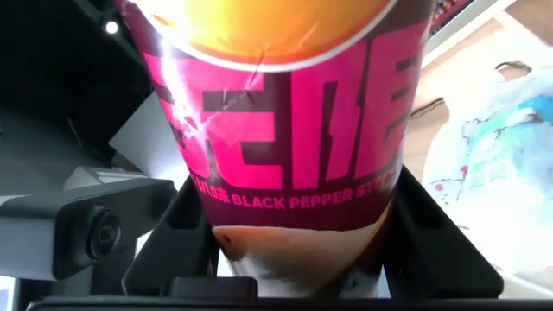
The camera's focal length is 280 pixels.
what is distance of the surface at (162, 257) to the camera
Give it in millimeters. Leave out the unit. 70
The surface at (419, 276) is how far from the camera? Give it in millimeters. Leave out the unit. 70
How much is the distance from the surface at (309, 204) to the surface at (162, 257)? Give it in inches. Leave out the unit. 1.5
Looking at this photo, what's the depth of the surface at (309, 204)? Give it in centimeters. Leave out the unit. 6.4
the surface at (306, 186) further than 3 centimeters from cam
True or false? True.
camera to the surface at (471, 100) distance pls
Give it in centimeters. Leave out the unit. 49.8
